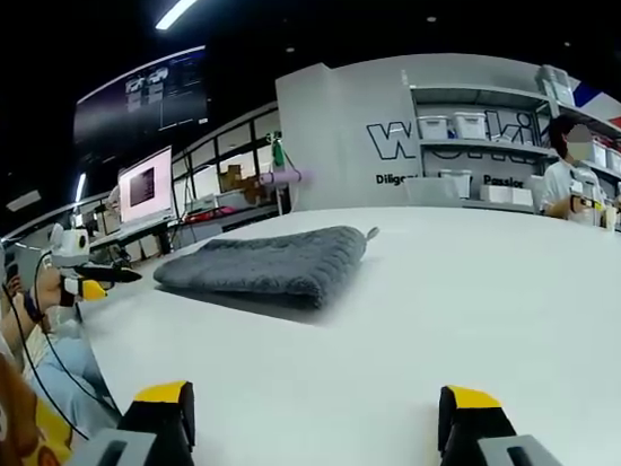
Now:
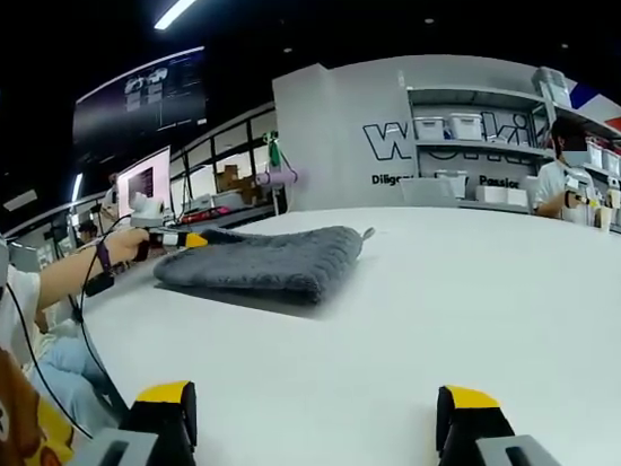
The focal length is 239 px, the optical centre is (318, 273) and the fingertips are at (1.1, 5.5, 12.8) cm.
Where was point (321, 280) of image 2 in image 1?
[322, 283]
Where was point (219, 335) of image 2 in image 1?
[217, 341]
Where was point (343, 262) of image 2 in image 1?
[346, 264]
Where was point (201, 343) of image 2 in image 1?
[198, 349]
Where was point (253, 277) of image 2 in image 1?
[252, 280]
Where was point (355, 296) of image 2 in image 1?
[357, 298]
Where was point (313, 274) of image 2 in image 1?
[314, 277]
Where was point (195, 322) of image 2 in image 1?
[193, 326]
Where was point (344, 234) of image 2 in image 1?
[348, 234]
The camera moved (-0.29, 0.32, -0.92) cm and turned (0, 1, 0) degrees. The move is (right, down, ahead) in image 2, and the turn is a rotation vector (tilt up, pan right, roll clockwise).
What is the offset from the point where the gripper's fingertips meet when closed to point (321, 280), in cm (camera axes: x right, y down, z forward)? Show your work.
Same point in image 1: (322, 283)
Lens distortion: small
Corrected for the turn = (322, 283) rotated by (0, -1, 0) degrees = (318, 283)
Disparity in x = 318 - 321 = -3 px, too small to triangulate
Estimated depth ≈ 24.3 cm
Right of the camera = (x - centre x) · depth / focal length = (321 - 318) · 24.3 / 239 = 0.3 cm
Down from the camera = (y - centre y) · depth / focal length = (280 - 273) · 24.3 / 239 = 0.7 cm
Offset = (right, down, depth) - fingertips = (0.3, 0.7, 24.3) - (1.1, 5.5, 12.8) = (-0.8, -4.8, 11.5) cm
Between the fingers? no
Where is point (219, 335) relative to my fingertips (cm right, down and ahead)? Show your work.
Same point in image 1: (217, 341)
Lens distortion: small
Corrected for the turn = (217, 341) rotated by (0, -1, 0) degrees = (212, 342)
Disparity in x = 212 - 219 = -7 px, too small to triangulate
Estimated depth ≈ 22.3 cm
Right of the camera ≈ -10.0 cm
Down from the camera ≈ 6.3 cm
Offset = (right, down, depth) - fingertips = (-10.0, 6.3, 22.3) - (1.1, 5.5, 12.8) = (-11.1, 0.8, 9.5) cm
Between the fingers? no
